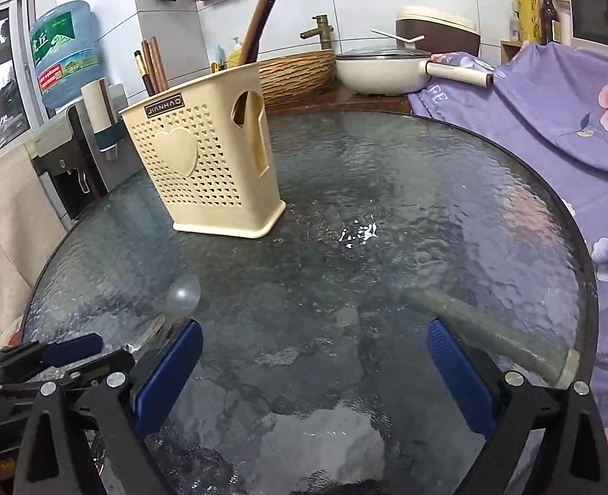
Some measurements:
Q: what is distance of the wicker basket at pixel (300, 72) to the camera
A: Around 67.6 cm.
Q: what depth is the holder at pixel (208, 163) at
A: Around 22.8 cm.
Q: I'm wondering how far the white pan at pixel (382, 72) is from the wicker basket at pixel (300, 72).
A: Around 23.2 cm.
Q: Work out how far the white pan at pixel (382, 72) is from the camera's viewpoint.
A: Around 59.0 cm.
Q: Distance of the spot at pixel (239, 43) from camera < 50 cm? True or false?
A: False.
Q: Can you tell how far the spot at pixel (456, 384) is from the camera?
A: Around 7.8 cm.
